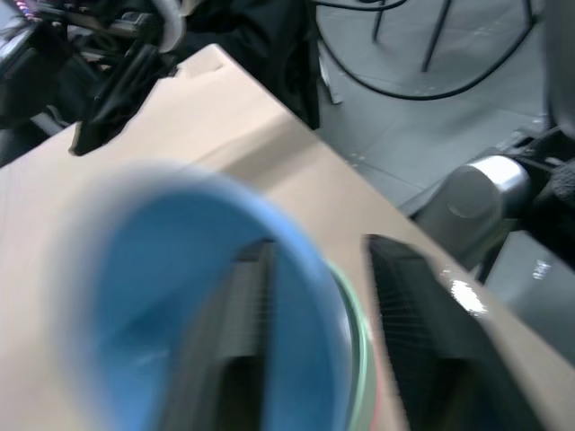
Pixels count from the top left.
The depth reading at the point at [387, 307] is 8.3 cm.
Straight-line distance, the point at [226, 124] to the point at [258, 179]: 12.2 cm.
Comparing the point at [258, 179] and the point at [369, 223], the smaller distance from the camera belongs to the point at [369, 223].
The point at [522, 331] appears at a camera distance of 21.9 cm.
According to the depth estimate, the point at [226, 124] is 45.2 cm from the camera.
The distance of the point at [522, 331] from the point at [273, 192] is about 23.0 cm.
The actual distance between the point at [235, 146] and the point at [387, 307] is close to 36.1 cm.
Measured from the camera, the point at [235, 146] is 41.8 cm away.
